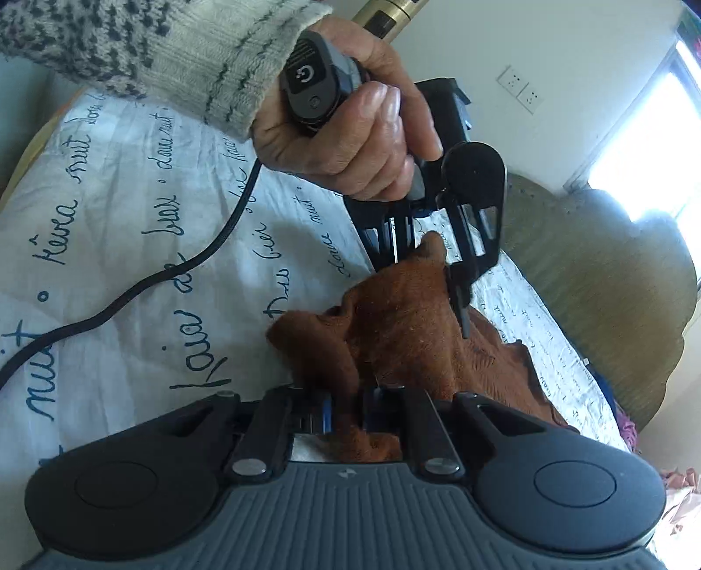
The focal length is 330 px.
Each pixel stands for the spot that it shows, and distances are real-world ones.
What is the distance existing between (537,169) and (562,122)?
0.721 feet

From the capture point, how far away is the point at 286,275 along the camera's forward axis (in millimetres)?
190

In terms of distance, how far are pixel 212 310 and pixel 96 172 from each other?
11.0 cm

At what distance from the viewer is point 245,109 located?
0.108 meters

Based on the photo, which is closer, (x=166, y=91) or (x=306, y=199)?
(x=166, y=91)

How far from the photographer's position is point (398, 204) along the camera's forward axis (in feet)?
0.705

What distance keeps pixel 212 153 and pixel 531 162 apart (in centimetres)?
113.3

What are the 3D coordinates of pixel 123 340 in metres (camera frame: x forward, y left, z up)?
(0.103, 0.084, -0.018)

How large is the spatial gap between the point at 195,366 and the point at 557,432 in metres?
0.123

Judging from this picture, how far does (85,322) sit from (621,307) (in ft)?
5.451

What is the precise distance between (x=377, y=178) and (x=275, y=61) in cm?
6.7

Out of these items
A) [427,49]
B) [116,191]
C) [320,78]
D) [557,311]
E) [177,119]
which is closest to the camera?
[320,78]

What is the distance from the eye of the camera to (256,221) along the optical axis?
209 millimetres

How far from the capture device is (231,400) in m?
0.082

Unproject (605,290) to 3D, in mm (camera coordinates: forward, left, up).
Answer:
(1074, -1100, 14)

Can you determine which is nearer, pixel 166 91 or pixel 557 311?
pixel 166 91

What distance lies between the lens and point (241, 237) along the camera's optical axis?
184mm

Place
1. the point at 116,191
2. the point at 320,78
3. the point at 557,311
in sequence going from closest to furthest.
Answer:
the point at 320,78
the point at 116,191
the point at 557,311

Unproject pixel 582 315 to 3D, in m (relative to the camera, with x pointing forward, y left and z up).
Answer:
(1.151, -1.023, -0.096)

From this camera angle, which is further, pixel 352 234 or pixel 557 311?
pixel 557 311

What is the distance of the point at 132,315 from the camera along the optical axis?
111 mm

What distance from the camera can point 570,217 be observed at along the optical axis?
0.986 m

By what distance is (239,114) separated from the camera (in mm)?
110
